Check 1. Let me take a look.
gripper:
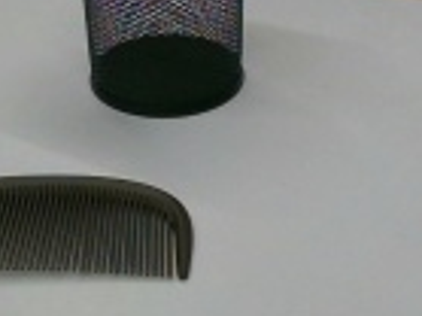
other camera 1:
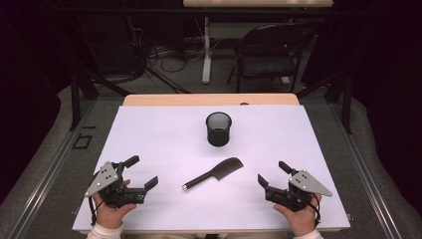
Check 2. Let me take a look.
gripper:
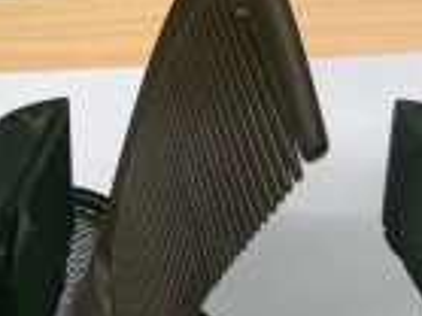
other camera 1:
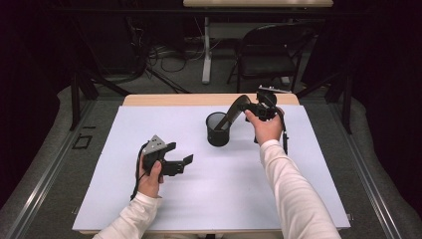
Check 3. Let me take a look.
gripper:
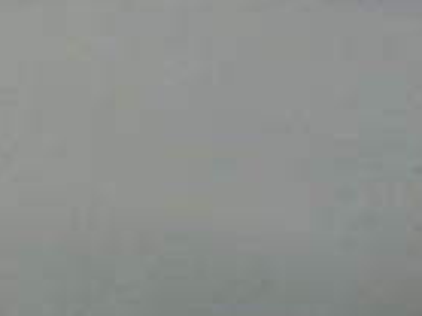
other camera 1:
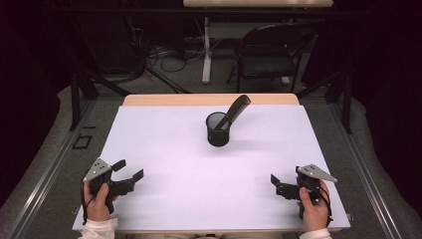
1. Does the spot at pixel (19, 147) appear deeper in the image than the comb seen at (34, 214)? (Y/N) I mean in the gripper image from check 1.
Y.
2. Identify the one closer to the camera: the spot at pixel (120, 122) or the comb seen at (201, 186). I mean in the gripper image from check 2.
The comb seen at (201, 186).
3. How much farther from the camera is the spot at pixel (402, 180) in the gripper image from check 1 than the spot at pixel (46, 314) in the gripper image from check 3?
0.137 m.
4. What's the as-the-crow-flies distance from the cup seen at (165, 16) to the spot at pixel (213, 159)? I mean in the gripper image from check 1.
Roughly 0.068 m.
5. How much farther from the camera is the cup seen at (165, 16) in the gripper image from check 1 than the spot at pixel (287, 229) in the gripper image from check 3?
0.138 m.
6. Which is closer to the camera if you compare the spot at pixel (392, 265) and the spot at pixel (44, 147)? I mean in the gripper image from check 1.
The spot at pixel (392, 265).
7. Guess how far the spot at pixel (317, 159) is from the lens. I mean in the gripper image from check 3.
Roughly 0.169 m.
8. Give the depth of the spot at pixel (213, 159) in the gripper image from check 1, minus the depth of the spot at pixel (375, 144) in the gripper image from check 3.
0.128 m.
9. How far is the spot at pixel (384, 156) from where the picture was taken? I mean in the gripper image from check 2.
Roughly 0.278 m.
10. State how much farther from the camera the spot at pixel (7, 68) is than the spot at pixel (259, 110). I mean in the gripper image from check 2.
Roughly 0.352 m.
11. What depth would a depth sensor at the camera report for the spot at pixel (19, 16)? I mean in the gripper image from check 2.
Roughly 0.463 m.
